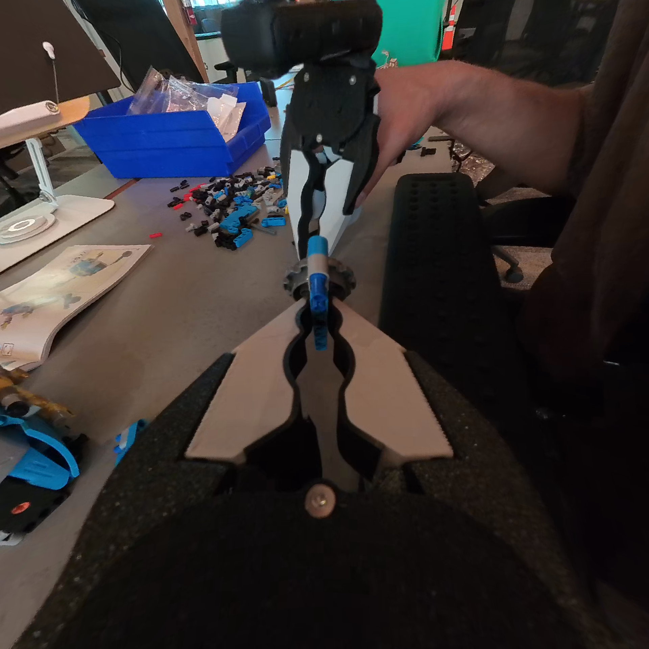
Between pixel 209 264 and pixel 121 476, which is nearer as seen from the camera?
pixel 121 476

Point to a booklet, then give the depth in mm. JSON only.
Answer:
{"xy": [63, 277], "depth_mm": 332}

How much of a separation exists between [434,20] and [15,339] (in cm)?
146.0

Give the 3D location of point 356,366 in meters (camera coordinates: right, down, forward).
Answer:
(0.010, 0.014, 0.089)

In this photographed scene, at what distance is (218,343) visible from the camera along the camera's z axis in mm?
246

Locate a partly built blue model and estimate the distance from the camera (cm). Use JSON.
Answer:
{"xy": [31, 456], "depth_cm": 14.9}

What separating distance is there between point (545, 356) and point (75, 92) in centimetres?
64.9

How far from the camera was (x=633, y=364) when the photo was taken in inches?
6.46

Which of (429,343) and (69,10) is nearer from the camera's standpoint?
(429,343)

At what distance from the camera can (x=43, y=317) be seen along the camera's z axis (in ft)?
0.888

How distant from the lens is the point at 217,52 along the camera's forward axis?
3.867 meters

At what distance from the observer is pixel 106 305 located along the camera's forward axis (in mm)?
296

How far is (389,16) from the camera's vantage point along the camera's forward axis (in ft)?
3.163

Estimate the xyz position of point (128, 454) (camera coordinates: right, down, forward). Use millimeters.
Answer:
(-45, 30, 63)

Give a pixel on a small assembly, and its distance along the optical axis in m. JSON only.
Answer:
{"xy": [317, 270], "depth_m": 0.110}

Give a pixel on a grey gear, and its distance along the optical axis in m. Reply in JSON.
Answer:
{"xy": [296, 277], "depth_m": 0.141}

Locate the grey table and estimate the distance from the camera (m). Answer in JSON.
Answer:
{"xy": [196, 316], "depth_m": 0.272}

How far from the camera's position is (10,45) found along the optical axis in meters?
0.331

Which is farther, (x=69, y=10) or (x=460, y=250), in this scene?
(x=69, y=10)

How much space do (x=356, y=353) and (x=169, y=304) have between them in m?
0.261

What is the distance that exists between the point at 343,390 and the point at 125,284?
342 millimetres

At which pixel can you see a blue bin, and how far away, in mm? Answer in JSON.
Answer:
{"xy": [168, 144], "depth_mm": 474}

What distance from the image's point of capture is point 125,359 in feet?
0.799
